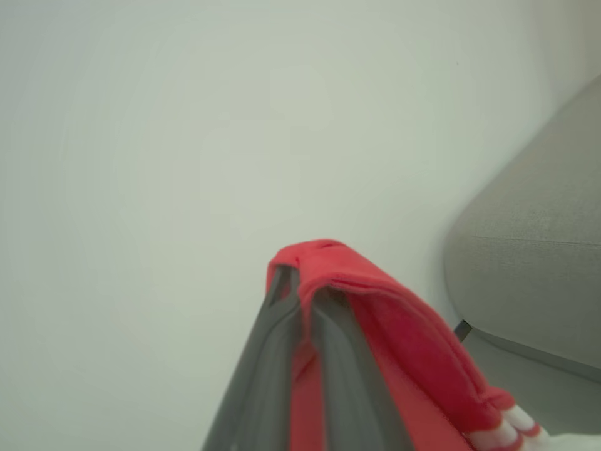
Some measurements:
the spot at (180, 355) depth from viewpoint - 0.429 meters
camera depth of the spot at (99, 239) - 0.375 meters
d_depth(the spot at (522, 357), the spot at (8, 302)) - 0.291 meters
lens-to-spot at (82, 423) distance - 0.378 meters
